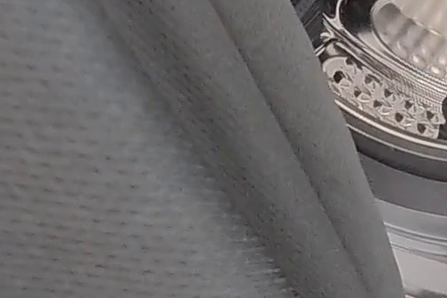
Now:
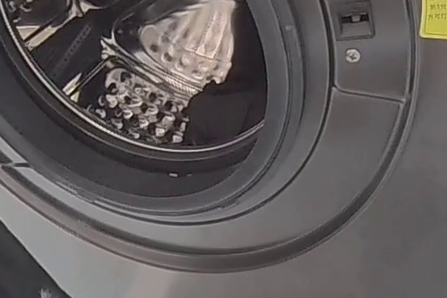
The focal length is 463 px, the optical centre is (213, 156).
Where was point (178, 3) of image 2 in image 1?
out of view
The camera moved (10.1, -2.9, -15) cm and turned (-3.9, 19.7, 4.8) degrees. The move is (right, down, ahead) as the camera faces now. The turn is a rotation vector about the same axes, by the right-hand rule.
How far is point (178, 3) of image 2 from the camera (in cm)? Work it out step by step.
Match in image 1: out of view, so can't triangulate
Estimated depth: about 60.9 cm
